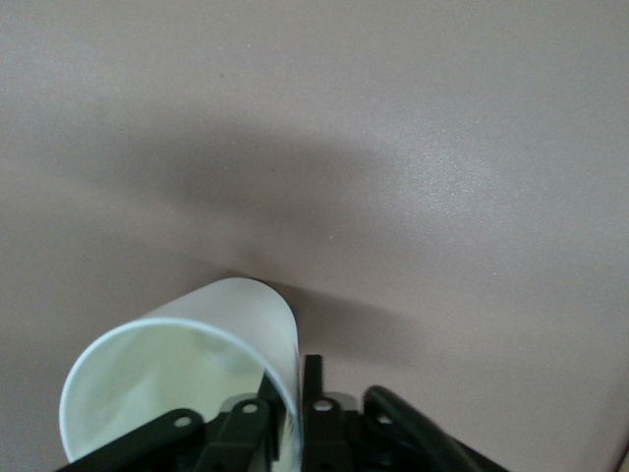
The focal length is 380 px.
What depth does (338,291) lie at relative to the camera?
18.7 cm

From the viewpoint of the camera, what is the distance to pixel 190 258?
0.619ft

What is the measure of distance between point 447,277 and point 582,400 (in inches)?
3.69

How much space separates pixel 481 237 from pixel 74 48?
209mm

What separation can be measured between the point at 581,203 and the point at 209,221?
0.570ft

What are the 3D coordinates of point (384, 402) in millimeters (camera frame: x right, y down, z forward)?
(21, 52, 120)

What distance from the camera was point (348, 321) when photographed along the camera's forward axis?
0.620 ft

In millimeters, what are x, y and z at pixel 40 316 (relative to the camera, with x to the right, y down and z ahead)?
(-146, 41, 199)

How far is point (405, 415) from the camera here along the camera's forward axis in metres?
0.109

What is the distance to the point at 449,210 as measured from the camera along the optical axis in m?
0.177

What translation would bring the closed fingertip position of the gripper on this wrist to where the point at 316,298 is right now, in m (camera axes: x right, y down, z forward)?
(0.011, -0.030, 0.024)

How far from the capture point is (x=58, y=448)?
0.694 feet

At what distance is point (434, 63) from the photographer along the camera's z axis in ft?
0.547

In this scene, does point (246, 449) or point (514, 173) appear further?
point (514, 173)

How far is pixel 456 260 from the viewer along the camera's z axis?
18.1 cm

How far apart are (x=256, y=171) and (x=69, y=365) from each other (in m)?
0.147

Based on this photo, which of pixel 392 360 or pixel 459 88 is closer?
pixel 459 88

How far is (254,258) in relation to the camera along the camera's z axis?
18.6 centimetres

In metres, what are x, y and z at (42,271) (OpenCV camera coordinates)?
(-0.142, 0.018, 0.195)

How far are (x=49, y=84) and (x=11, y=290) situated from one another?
0.353ft

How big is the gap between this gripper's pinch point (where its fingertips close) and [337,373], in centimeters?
3.8

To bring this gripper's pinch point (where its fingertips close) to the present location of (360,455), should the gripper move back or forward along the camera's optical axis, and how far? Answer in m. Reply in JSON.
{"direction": "back", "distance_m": 0.057}

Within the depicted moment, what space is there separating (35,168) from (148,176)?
5.8 centimetres

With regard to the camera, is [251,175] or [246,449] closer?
[246,449]

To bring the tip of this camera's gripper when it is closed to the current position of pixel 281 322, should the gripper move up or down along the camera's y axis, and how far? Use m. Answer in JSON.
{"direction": "up", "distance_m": 0.023}
